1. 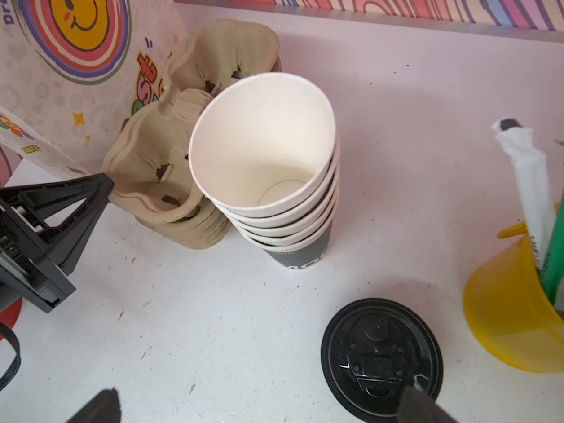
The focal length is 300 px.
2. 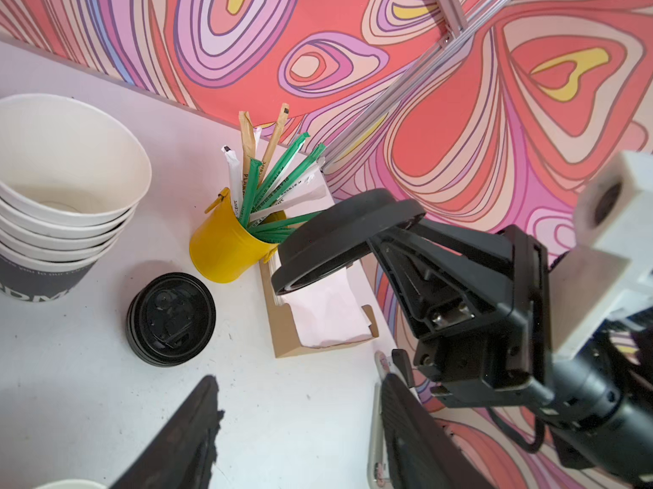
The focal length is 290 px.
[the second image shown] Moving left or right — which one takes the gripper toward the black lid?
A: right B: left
B
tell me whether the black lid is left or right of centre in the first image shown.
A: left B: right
B
